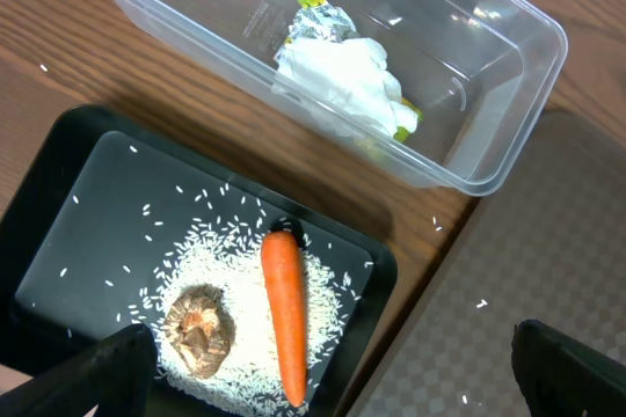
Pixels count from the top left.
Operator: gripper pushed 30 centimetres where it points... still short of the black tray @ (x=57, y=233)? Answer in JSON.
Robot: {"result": false}
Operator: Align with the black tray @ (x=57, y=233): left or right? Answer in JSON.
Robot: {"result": "left"}
